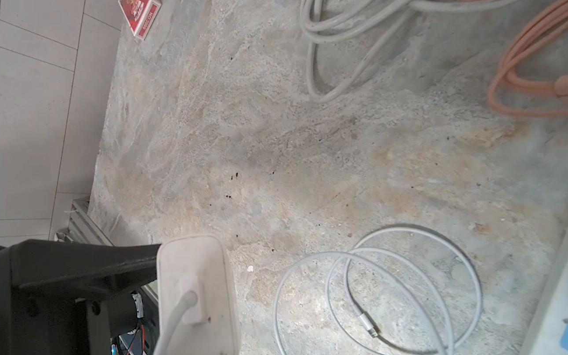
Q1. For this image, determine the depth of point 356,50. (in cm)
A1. 29.7 cm or so.

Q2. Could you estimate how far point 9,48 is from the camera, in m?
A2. The depth is 0.442 m.

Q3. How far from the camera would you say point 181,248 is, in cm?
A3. Looks like 10.4 cm.

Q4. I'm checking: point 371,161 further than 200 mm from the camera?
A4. Yes

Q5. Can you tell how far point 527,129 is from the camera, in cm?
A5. Approximately 23.7 cm.

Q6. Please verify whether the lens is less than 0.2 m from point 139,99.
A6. No

